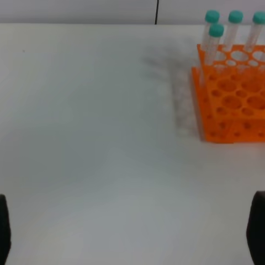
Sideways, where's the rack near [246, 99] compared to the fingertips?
right 6.9 in
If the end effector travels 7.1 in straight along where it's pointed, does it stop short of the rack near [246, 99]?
yes
